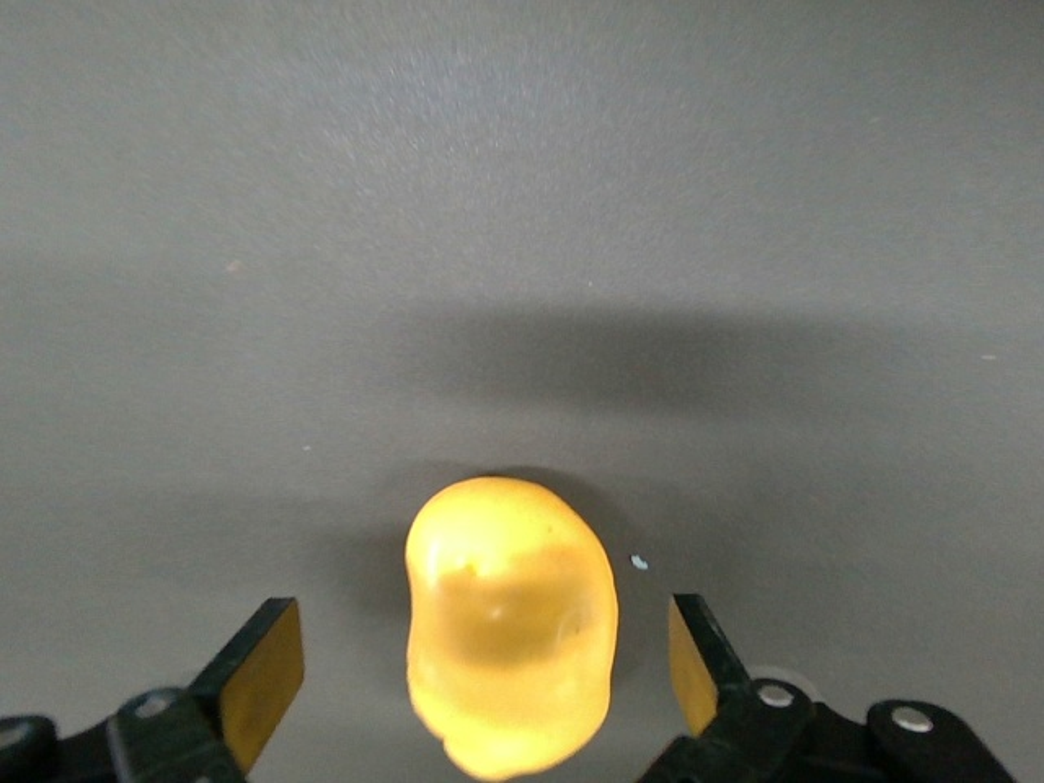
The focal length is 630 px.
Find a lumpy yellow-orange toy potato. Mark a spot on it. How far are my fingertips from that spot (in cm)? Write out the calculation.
Where the fingertips would meet: pixel (487, 637), depth ~ 16.4 cm
Lumpy yellow-orange toy potato: pixel (513, 594), depth ~ 16.7 cm
Ahead = object depth - fingertip depth = 16.7 - 16.4 = 0.3 cm
Right of the fingertips ~ 0.7 cm
Down from the fingertips ~ -1.1 cm
Straight-line distance = sqrt(ahead**2 + right**2 + down**2) = sqrt(0.3**2 + 0.7**2 + (-1.1)**2) = 1.3 cm
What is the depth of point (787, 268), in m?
0.186
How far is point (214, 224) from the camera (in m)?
0.188
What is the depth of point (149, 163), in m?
0.184
